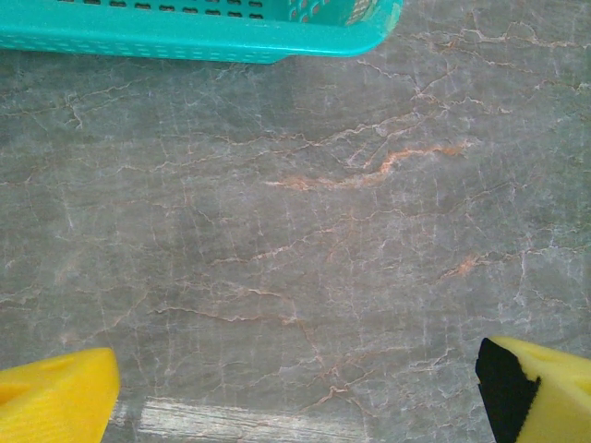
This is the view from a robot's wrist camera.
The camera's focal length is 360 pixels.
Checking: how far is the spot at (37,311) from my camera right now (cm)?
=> 22.9 cm.
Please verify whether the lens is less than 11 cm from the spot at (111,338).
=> No.
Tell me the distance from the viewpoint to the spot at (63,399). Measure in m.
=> 0.073 m.
